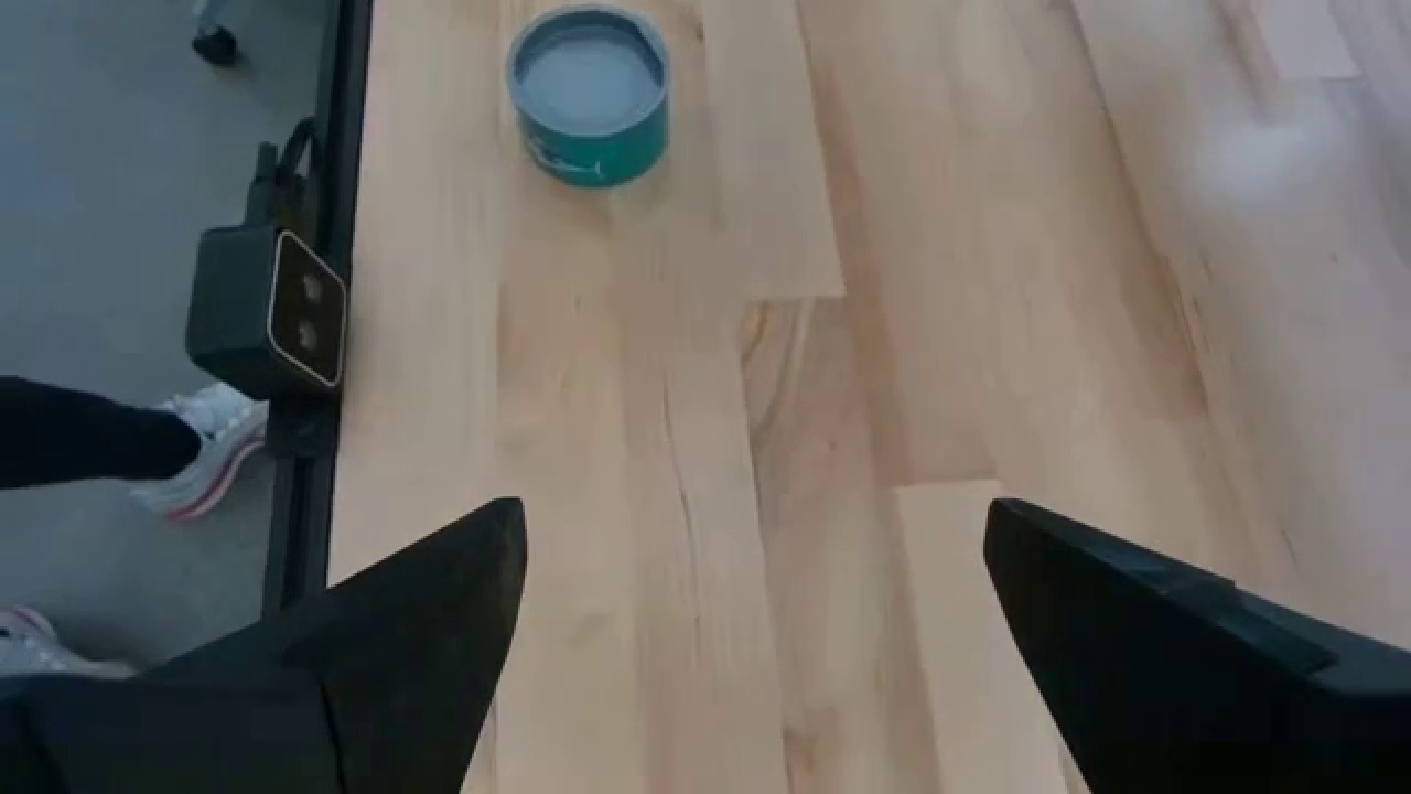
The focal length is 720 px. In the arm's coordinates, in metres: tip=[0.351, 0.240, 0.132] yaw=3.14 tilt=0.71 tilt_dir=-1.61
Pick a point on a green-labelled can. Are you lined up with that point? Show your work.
Green-labelled can: at (589, 65)
Where the gripper would land if it went straight down: (718, 601)
Gap right in the image ≈ -0.051 m
Gap up in the image ≈ 0.201 m
Image right, in the arm's axes = (cos(yaw), sin(yaw)) = (cos(3.14), sin(3.14)) = (-1.000, 0.002)
Image up, in the arm's axes = (-sin(yaw), cos(yaw)) = (-0.002, -1.000)
Move = gap right * image right + gap up * image up = -0.051 * (-1.000, 0.002) + 0.201 * (-0.002, -1.000) = (0.051, -0.201) m
New position = tip + move = (0.351, 0.240) + (0.051, -0.201) = (0.402, 0.039) m
Distance to move = sqrt(0.051^2 + (-0.201)^2) = 0.207 m
Lined up (within 0.02 m)? 0.207 >= 0.02, so no
